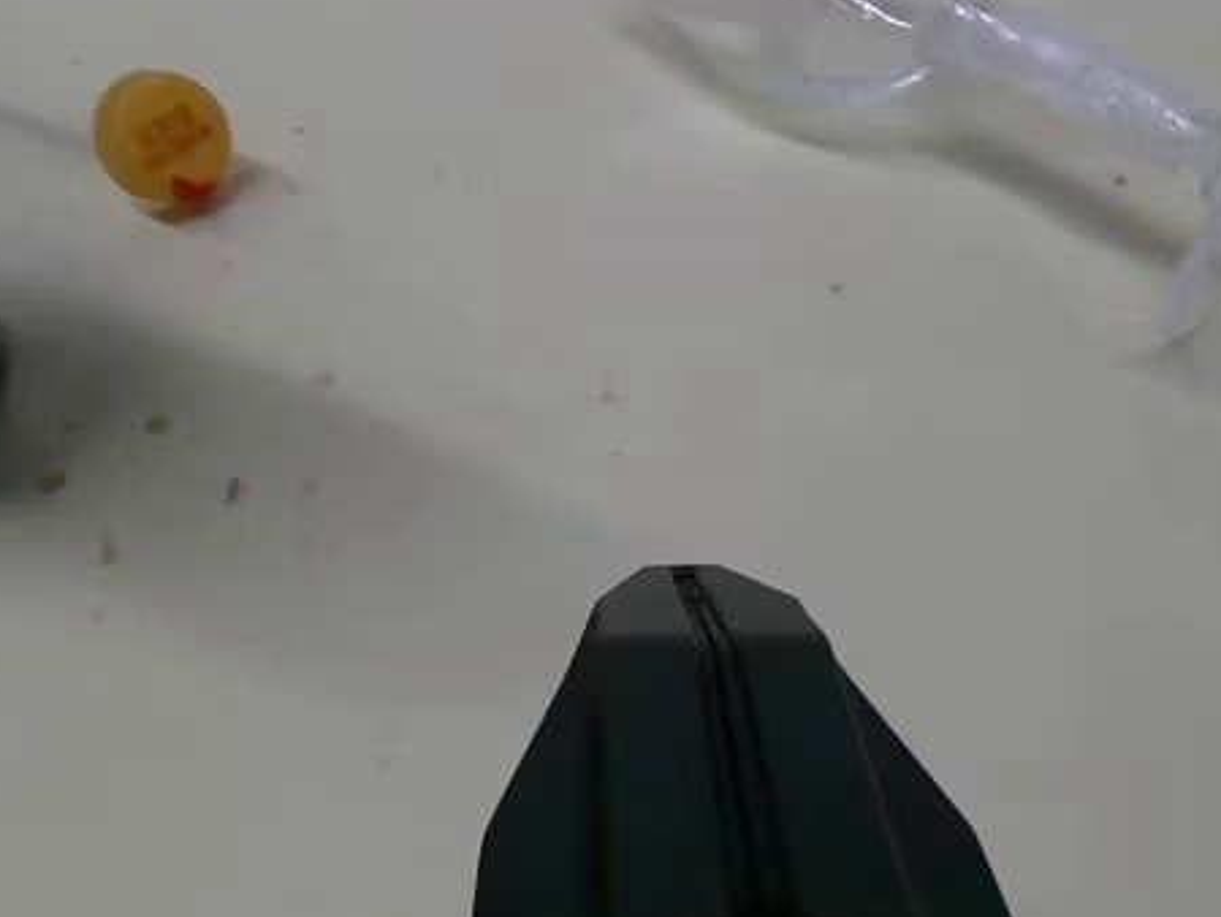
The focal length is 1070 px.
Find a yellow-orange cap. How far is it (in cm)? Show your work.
Position in the image: (161, 131)
Edge pixels: (96, 138), (229, 138)
Apparent size = 229 - 96 = 133 px
Physical size ≈ 2.9 cm
Distance from the camera = focal length × physical size / apparent size = 1070 × 2.9 / 133 = 23.3 cm
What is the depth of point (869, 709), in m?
0.073
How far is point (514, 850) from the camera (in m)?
0.064
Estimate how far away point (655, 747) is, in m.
0.066
